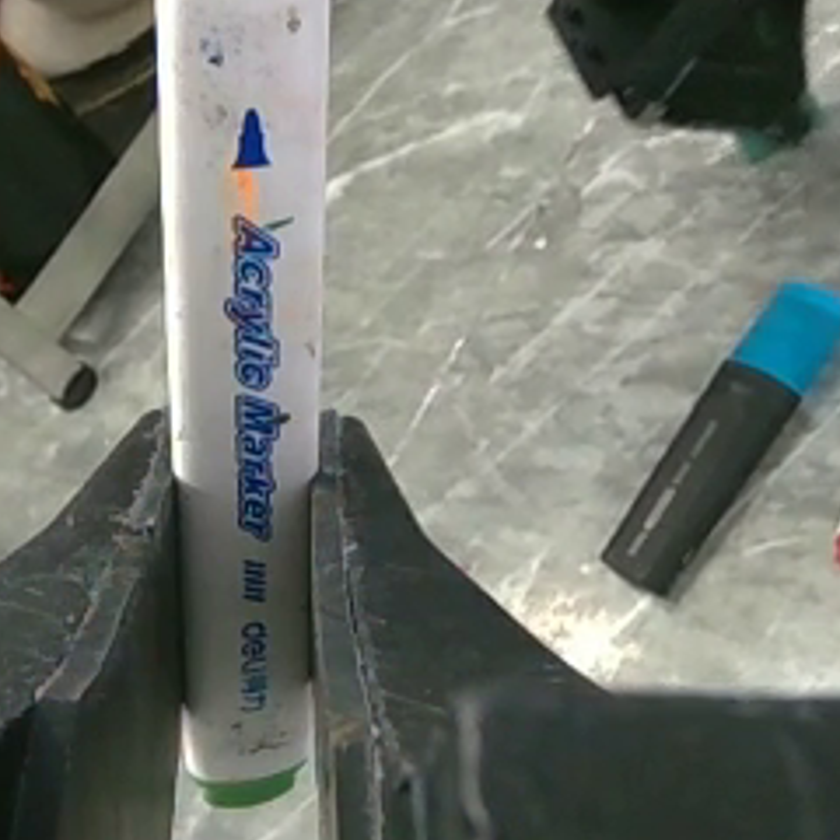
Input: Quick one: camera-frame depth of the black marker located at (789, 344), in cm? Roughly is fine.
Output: 41 centimeters.
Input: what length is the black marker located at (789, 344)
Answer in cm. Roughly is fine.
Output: 11 centimeters.
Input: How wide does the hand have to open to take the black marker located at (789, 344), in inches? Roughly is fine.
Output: 1 inch.
